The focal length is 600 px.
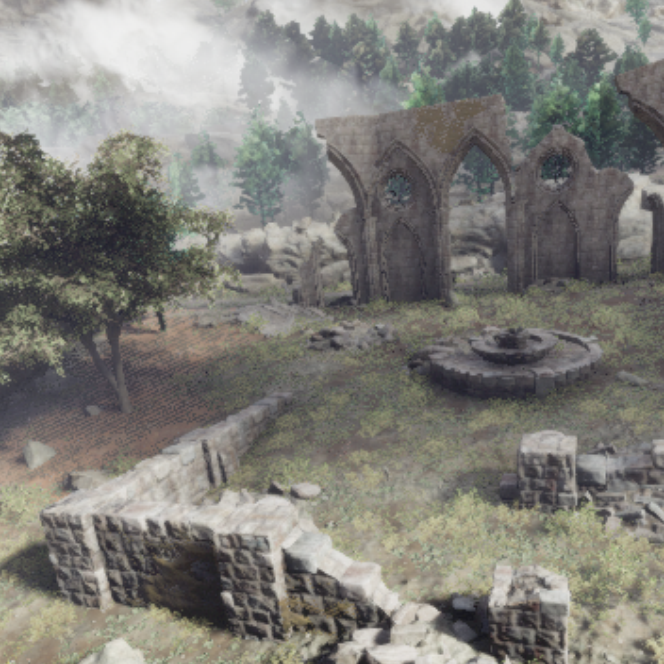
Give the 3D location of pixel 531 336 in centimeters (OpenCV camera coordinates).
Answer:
(768, 28, 2326)

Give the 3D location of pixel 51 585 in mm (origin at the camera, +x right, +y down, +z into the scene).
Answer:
(-6976, 6331, 14444)

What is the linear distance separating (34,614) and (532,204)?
94.7ft

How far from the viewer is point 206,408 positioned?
23.6 metres

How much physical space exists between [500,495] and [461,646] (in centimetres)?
538

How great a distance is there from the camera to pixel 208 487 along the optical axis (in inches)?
698

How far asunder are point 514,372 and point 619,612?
11047 millimetres

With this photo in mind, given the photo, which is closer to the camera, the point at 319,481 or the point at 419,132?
the point at 319,481

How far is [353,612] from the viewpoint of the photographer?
11.1 meters

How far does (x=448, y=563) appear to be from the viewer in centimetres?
1288

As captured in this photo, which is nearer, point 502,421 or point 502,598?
point 502,598

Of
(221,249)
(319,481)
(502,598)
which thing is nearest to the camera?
(502,598)

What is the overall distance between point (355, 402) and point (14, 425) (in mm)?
13660

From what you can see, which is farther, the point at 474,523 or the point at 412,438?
the point at 412,438

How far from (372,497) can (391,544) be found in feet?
7.69

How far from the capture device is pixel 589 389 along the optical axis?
19966 mm

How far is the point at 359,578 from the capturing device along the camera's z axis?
36.2 ft

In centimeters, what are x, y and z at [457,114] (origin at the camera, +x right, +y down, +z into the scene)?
(644, -1076, 3276)

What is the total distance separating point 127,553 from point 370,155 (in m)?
26.3

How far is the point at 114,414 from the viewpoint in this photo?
24221mm

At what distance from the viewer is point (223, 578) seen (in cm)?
1167

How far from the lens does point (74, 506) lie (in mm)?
13565

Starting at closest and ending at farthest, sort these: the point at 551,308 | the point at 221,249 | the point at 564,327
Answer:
the point at 564,327, the point at 551,308, the point at 221,249
